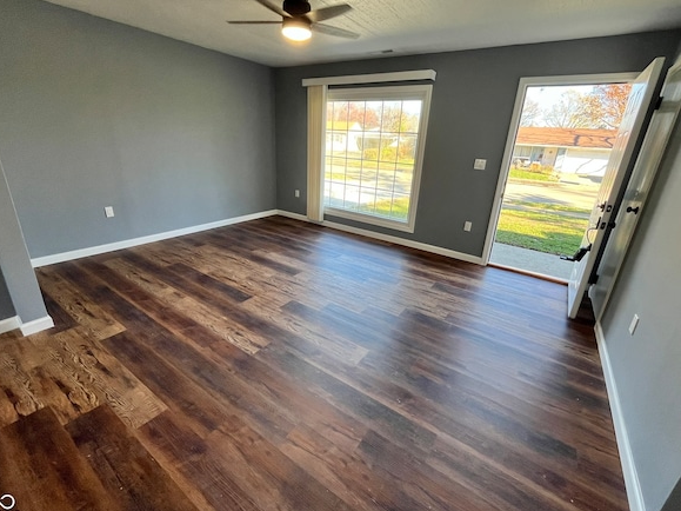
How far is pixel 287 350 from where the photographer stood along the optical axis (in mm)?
2020

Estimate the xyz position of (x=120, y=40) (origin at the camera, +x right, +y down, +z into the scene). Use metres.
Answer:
(-2.23, -2.19, 2.94)

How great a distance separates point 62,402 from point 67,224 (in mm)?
2302

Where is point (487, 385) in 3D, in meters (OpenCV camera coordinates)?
(0.89, 0.78, 1.82)

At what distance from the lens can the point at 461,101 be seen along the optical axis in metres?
3.24

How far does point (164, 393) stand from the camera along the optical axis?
1.65 meters

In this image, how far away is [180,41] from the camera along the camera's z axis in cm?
337

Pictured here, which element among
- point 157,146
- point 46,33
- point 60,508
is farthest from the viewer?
point 157,146

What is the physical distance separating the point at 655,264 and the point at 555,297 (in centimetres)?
129

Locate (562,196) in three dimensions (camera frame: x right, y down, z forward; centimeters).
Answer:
(486, -132, 641)

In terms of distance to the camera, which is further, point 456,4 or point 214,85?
point 214,85

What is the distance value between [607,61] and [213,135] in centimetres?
433

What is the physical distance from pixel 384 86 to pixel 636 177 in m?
2.71

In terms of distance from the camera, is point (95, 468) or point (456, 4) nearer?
point (95, 468)

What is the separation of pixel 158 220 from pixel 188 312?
2.01 m

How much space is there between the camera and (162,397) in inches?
64.2

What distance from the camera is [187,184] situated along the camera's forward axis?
3.93 meters

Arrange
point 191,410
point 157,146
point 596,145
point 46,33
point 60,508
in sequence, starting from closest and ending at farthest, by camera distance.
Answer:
point 60,508 → point 191,410 → point 46,33 → point 157,146 → point 596,145

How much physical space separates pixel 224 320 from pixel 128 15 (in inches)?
116

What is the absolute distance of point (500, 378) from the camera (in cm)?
187

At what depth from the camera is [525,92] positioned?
288 cm

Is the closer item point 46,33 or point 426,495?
point 426,495

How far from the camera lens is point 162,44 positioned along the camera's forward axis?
324cm
